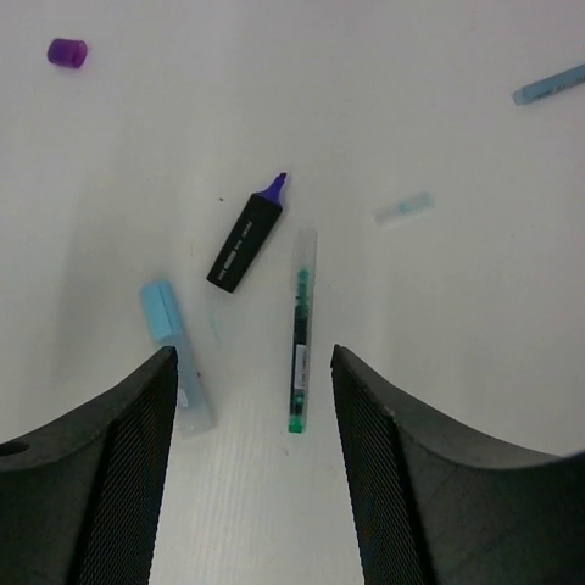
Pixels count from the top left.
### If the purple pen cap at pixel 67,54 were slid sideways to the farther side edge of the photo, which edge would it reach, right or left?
right

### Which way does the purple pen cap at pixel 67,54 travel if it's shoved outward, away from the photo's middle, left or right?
left

